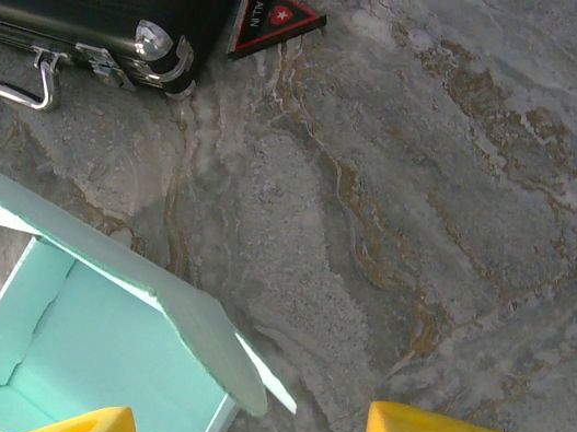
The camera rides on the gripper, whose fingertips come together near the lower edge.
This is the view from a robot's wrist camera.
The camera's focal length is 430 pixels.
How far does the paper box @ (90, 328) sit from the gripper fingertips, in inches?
8.4
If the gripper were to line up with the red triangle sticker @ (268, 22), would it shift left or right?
right
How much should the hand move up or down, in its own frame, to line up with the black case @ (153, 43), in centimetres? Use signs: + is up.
8.2
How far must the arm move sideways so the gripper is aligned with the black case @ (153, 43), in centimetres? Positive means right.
-5.3
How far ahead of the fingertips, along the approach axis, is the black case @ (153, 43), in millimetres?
204
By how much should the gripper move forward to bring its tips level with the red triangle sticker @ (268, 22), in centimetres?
26.3
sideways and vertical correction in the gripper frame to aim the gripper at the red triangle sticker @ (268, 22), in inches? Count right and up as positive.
[0.6, 3.8]
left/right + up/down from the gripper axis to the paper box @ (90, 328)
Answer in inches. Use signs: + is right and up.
[-4.0, -3.4]
